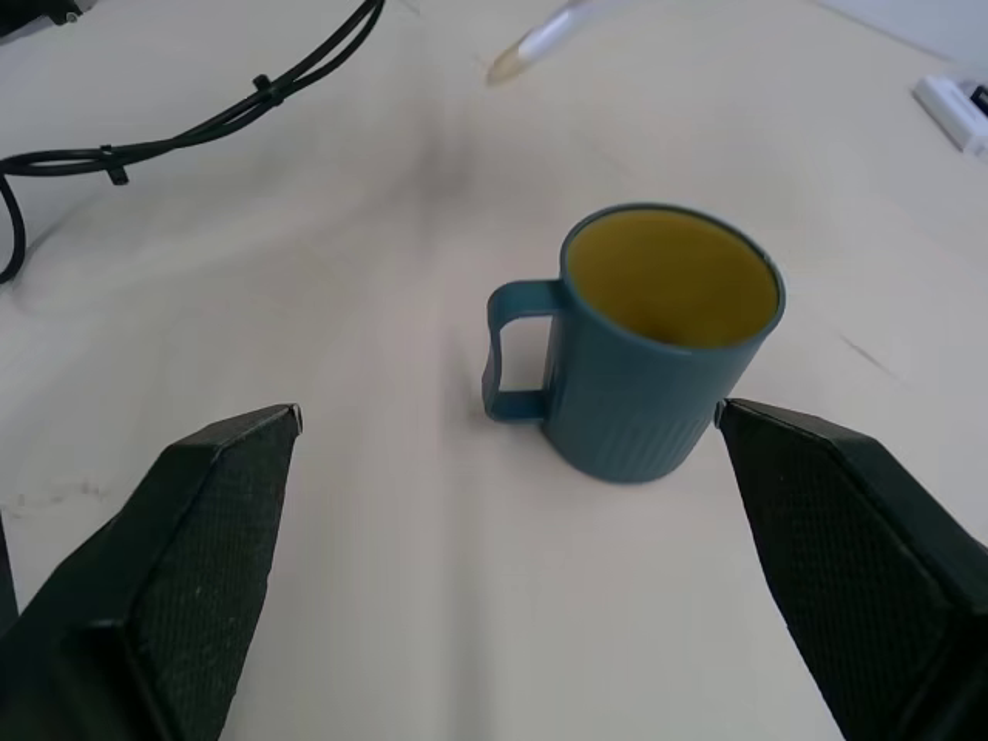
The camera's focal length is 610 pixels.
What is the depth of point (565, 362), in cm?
22.9
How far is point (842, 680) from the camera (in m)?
0.069
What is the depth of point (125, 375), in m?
0.289
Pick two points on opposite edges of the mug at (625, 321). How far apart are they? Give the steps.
Real size ≈ 10.9 cm
Edge pixels: (547, 437), (699, 214)
Size in the image = √((699 - 547)² + (437 - 214)²) = 270 px
